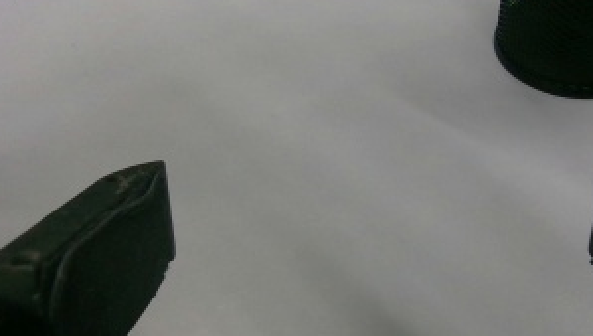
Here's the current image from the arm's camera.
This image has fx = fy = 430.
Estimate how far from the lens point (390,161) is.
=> 20.1 centimetres
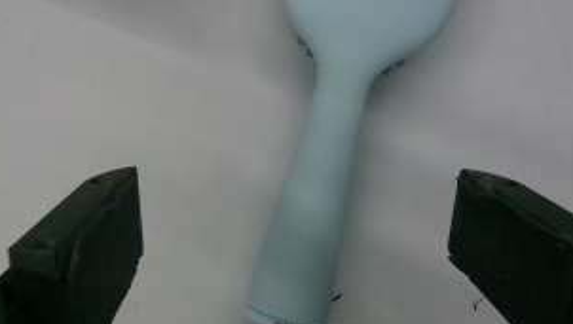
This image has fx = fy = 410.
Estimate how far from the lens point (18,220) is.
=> 17.3 centimetres
